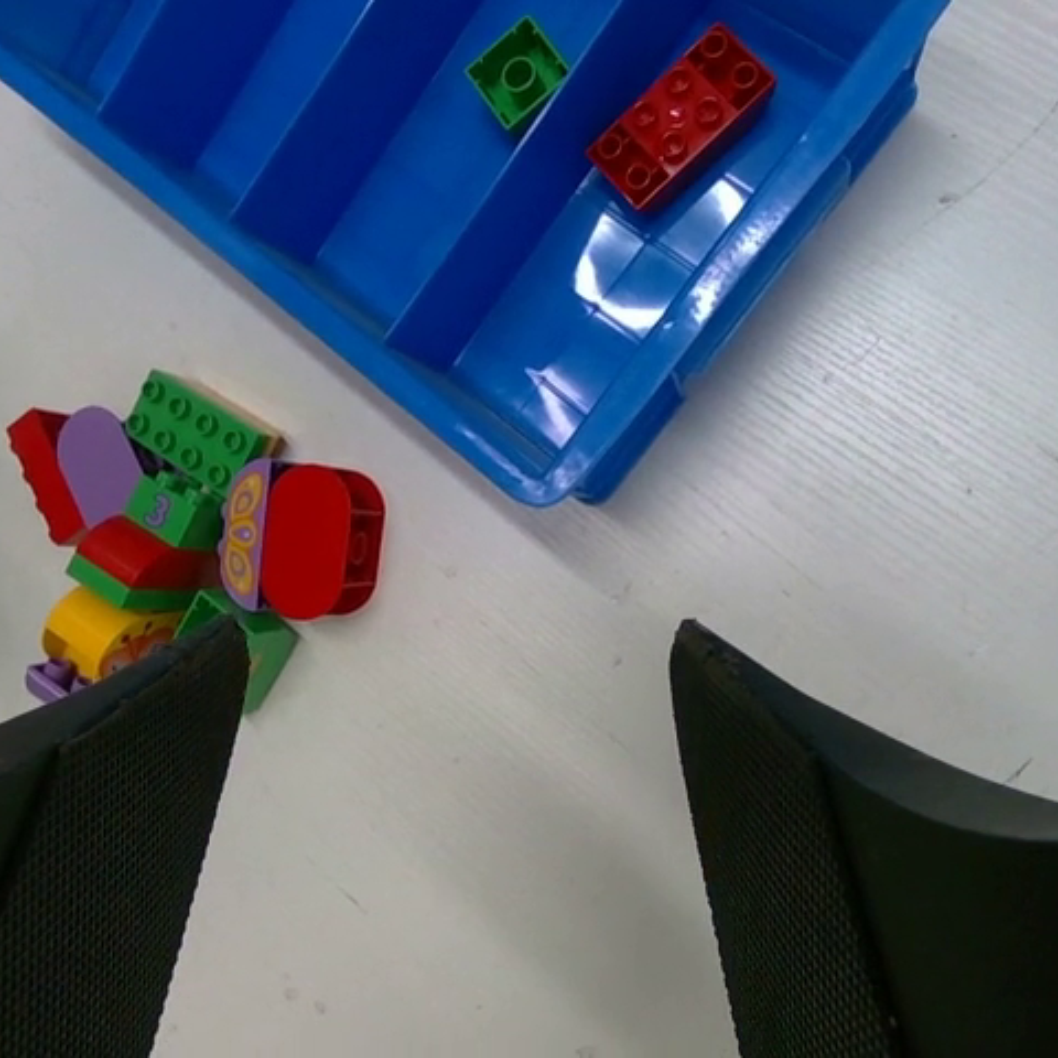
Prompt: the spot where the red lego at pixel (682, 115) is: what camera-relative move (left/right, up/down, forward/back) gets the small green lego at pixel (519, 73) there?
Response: 2.2 inches to the right, 1.1 inches down, 1.0 inches back

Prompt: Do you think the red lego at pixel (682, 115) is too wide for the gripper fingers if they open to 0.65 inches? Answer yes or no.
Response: yes

